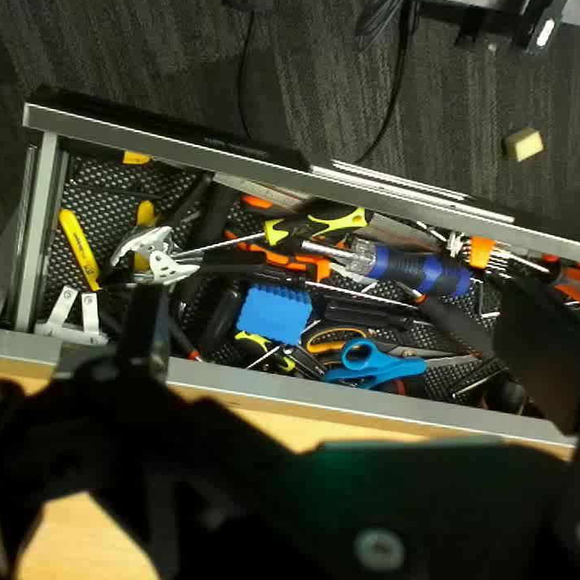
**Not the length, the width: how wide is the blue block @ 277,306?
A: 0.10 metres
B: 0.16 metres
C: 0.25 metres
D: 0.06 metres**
D: 0.06 metres

